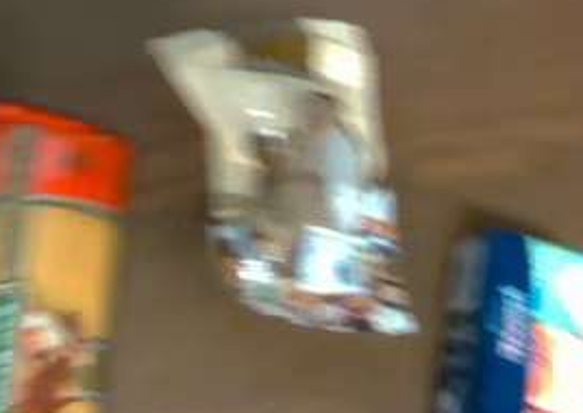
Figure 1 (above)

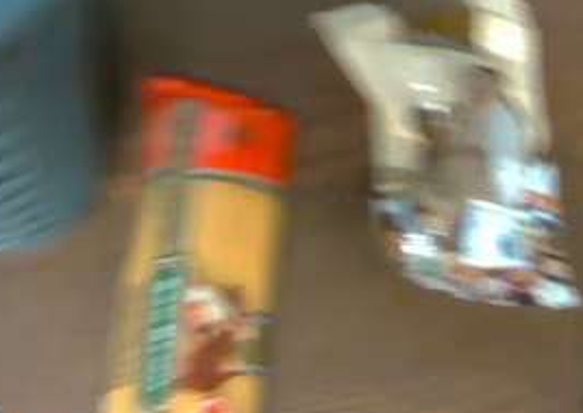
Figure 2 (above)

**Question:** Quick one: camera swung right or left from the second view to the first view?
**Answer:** Right

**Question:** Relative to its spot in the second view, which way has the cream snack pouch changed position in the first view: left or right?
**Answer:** Left

